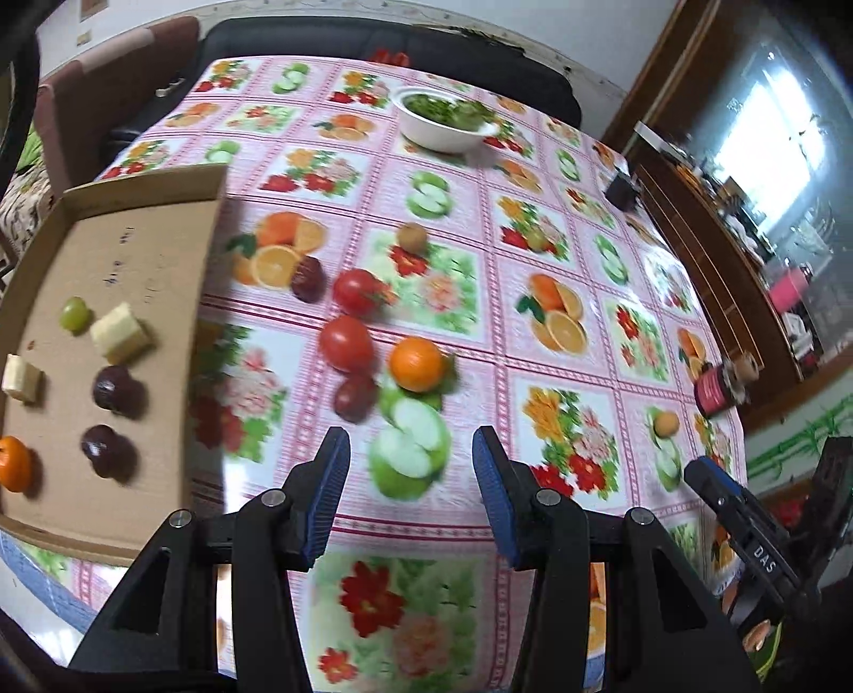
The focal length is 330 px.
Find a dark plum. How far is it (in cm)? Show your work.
Location: (355, 397)
Edges: (337, 388), (373, 406)
Span in pixels = √((373 - 337)² + (406 - 388)²) = 40 px
Physical span ≈ 2.3 cm
Depth = focal length × physical span / span in pixels = 330 × 2.3 / 40 = 19.0 cm
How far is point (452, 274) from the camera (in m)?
0.265
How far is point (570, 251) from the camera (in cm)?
33.5
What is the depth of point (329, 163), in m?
0.305
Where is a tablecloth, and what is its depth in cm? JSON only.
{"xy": [560, 256], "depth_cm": 32.4}
